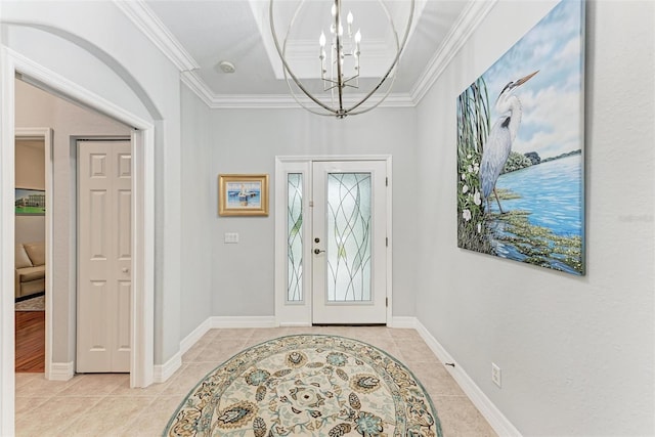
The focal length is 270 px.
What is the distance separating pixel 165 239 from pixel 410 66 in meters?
2.72

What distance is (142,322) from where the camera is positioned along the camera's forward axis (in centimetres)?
209

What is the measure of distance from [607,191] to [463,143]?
1.13 meters

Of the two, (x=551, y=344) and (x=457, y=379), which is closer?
(x=551, y=344)

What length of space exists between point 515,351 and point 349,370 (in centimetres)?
127

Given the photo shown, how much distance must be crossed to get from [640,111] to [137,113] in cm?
276

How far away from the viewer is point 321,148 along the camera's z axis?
10.5ft

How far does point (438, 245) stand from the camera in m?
2.58

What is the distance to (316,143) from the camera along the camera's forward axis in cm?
322

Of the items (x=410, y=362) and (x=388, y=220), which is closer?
(x=410, y=362)

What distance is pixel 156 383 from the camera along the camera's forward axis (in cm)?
215

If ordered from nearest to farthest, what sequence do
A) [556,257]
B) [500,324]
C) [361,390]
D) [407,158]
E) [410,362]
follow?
[556,257] → [500,324] → [361,390] → [410,362] → [407,158]

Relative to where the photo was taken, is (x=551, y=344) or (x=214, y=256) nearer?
(x=551, y=344)

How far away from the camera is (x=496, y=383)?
1672 millimetres

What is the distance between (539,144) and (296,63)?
7.87 feet

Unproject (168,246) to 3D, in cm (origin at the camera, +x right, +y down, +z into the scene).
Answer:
(-134, 23, 228)

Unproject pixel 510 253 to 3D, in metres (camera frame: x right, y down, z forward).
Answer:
(1.03, 0.20, 1.52)

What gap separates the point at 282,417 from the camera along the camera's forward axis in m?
1.77

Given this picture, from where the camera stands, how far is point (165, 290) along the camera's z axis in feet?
7.32

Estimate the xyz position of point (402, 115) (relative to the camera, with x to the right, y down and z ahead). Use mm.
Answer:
(890, -1223, 3195)

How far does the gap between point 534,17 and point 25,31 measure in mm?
2482

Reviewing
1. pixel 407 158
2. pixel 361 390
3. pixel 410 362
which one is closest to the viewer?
pixel 361 390

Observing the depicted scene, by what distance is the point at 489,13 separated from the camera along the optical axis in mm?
1710
